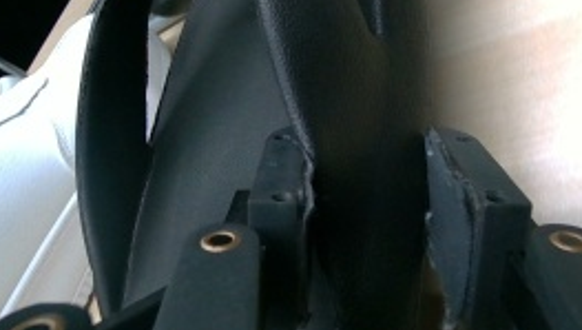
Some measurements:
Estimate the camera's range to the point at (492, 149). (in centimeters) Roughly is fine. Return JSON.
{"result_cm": 14}

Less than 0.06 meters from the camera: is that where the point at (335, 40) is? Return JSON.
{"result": false}

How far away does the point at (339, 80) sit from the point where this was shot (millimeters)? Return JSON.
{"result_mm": 92}

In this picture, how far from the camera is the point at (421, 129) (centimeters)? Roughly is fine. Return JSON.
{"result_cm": 11}

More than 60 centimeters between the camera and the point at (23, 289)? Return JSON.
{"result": false}

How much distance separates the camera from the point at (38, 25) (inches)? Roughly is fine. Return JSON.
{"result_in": 59}

